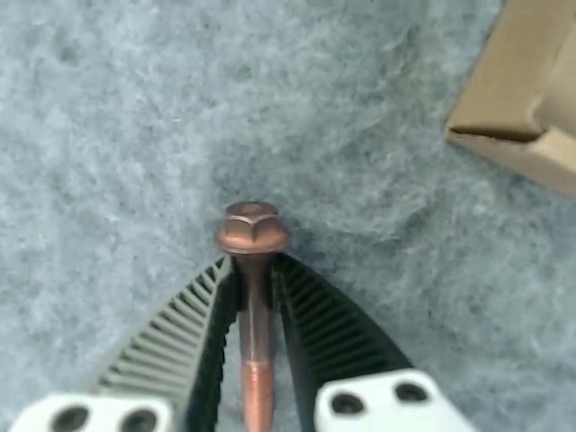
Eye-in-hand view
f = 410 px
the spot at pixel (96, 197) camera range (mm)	114
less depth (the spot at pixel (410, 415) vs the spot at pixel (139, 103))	spot at pixel (410, 415)
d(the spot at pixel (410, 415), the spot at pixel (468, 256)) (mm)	68
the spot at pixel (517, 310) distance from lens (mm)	129
